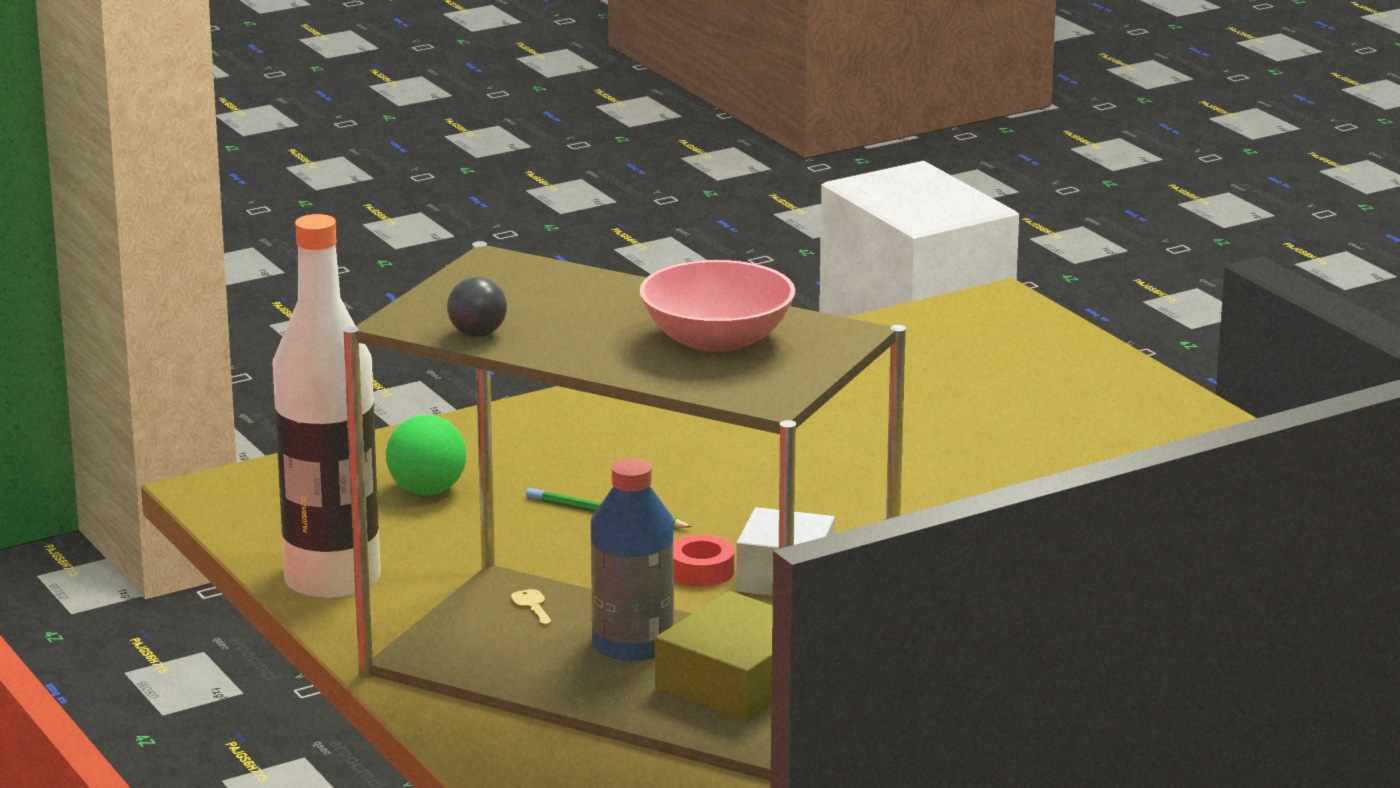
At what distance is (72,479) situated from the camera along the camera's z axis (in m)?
4.507

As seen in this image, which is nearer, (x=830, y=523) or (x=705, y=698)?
(x=705, y=698)

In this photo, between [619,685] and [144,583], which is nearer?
[619,685]

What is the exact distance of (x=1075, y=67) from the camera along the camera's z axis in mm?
6207

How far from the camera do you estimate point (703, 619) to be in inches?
101.71

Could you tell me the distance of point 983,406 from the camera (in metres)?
3.053

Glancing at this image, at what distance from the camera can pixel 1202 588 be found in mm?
2110

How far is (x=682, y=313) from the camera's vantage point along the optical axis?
2.503m

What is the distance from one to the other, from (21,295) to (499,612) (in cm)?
184.9

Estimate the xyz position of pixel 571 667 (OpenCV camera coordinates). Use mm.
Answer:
(-96, 205, 2607)

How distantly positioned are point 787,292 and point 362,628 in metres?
0.415

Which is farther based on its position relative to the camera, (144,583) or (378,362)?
(378,362)

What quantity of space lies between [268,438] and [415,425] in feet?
6.467

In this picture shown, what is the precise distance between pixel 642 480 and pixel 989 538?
0.607 meters

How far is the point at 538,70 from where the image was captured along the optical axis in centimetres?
618.9

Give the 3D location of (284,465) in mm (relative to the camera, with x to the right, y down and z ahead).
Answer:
(-321, 55, 2697)

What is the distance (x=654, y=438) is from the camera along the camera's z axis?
9.818 feet
